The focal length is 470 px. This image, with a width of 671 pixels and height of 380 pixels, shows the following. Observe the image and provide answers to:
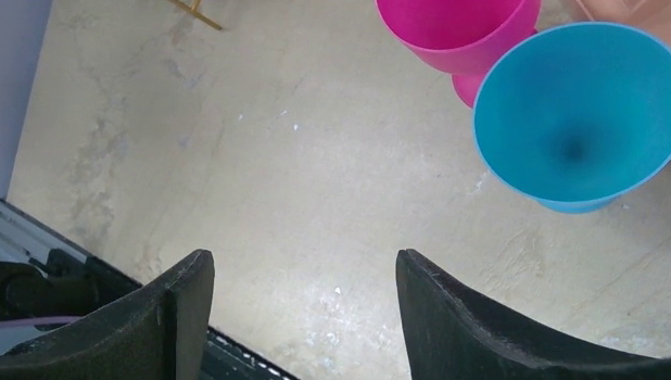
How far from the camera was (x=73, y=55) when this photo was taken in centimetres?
64.9

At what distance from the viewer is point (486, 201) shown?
1.267ft

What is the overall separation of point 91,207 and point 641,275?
0.60m

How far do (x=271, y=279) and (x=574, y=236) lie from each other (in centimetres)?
27.3

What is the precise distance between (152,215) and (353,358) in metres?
0.29

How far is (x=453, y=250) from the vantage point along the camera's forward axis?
39.5 cm

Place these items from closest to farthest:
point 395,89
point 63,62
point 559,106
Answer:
point 559,106
point 395,89
point 63,62

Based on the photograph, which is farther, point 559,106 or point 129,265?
point 129,265

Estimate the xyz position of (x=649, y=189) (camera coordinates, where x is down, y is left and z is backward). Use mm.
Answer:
(0, -218, -338)

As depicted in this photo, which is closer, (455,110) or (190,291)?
(190,291)

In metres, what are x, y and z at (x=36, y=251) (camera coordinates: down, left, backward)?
(0.088, 0.430, -0.646)

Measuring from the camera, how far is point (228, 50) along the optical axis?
0.52 meters

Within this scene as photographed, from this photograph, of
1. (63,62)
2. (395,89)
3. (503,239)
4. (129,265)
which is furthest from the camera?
(63,62)

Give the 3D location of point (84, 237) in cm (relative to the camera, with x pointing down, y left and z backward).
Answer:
(6.3, 33.7, -60.8)

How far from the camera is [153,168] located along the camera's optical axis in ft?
1.83

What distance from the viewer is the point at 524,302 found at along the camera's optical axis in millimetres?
367

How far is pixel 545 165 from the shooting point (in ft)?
0.99

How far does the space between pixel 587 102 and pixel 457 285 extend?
0.697 ft

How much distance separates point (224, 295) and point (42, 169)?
1.236 feet

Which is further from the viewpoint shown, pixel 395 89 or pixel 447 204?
pixel 395 89

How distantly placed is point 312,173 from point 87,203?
13.56 inches

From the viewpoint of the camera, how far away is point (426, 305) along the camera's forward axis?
0.11 m

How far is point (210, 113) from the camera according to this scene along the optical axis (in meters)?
0.53
